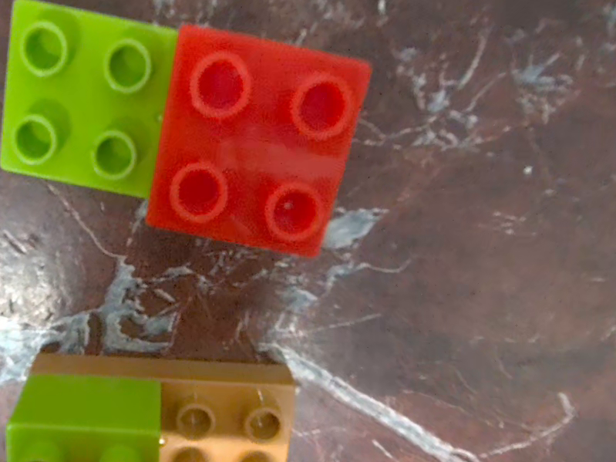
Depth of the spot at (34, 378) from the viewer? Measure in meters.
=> 0.11 m
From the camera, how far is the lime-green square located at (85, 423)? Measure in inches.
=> 4 in
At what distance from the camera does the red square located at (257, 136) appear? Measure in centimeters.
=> 9 cm
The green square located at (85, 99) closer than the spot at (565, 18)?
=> yes
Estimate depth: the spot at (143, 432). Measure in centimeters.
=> 10 cm
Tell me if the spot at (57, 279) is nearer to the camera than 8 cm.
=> no
